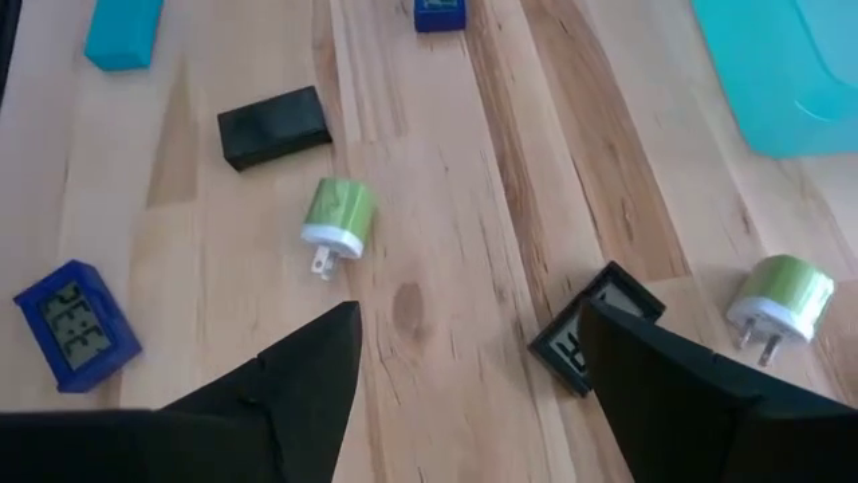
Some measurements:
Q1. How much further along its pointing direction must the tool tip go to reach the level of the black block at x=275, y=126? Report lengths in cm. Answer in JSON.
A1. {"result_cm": 17.1}

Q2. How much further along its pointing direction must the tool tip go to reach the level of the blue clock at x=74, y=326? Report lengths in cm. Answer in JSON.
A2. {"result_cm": 9.8}

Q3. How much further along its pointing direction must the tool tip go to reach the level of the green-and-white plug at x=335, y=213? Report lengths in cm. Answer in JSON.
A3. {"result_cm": 11.7}

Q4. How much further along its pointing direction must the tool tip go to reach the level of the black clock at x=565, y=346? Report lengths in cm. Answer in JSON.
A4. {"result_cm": 8.4}

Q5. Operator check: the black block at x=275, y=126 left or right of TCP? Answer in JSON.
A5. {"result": "left"}

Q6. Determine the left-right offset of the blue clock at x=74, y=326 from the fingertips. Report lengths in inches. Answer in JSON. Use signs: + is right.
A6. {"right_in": -7.9}

